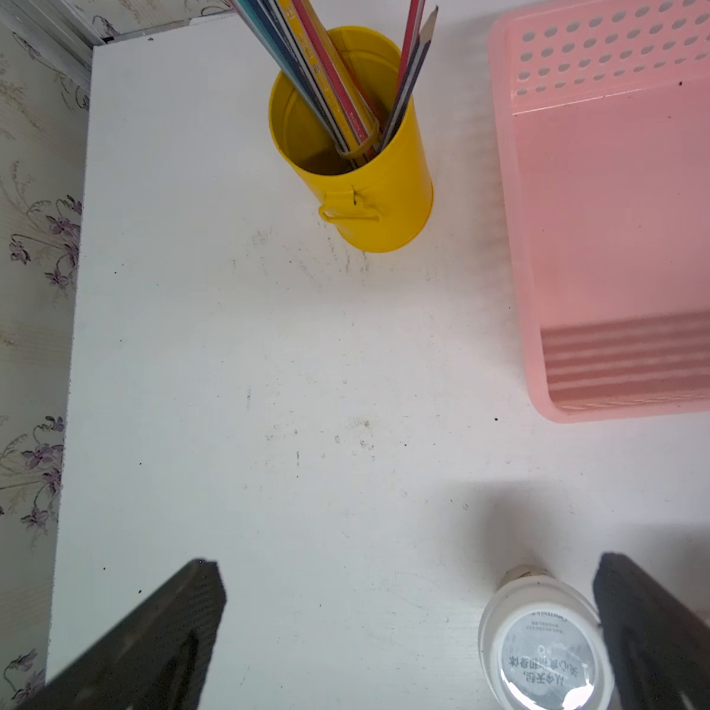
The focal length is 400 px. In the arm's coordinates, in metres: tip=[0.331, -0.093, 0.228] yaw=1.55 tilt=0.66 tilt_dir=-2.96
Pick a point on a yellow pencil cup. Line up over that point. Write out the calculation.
Yellow pencil cup: pixel (375, 200)
Going straight down, the gripper lands at: (455, 473)
Gap right in the image: about -0.043 m
Gap up in the image: about 0.168 m
Image right, in the arm's axes = (cos(yaw), sin(yaw)) = (cos(1.55), sin(1.55)) = (0.021, 1.000)
Image up, in the arm's axes = (-sin(yaw), cos(yaw)) = (-1.000, 0.021)
Move = gap right * image right + gap up * image up = -0.043 * (0.021, 1.000) + 0.168 * (-1.000, 0.021) = (-0.169, -0.039) m
Target = tip + move = (0.331, -0.093) + (-0.169, -0.039) = (0.162, -0.132) m
Length of the move = sqrt((-0.169)^2 + (-0.039)^2) = 0.173 m
Lined up before moving (within 0.02 m)? 0.173 >= 0.02, so no
